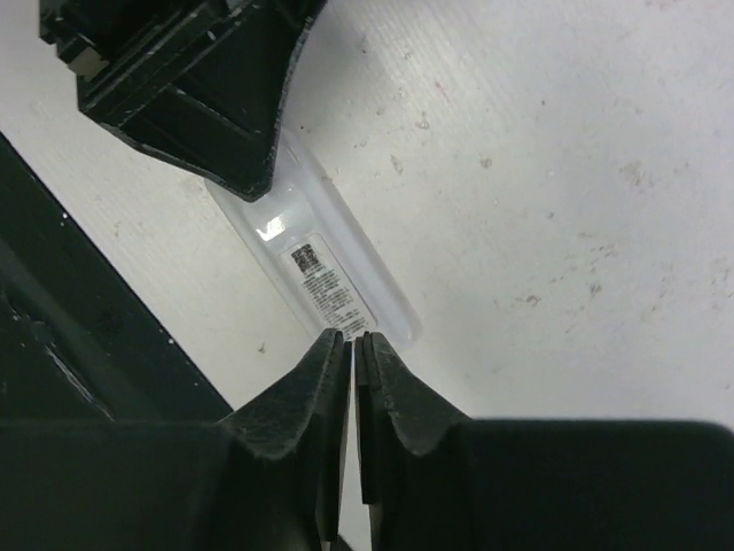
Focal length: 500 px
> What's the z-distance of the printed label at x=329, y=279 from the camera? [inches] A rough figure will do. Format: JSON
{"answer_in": 10}
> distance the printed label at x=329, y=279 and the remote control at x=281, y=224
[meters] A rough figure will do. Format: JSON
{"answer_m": 0.04}
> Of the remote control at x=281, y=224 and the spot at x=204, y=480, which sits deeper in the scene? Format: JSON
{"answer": "remote control at x=281, y=224"}
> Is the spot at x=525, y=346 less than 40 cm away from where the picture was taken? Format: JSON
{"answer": true}
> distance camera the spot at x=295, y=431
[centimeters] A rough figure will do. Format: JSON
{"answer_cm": 7}
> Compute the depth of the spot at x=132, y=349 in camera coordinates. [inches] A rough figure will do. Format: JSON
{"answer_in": 11}
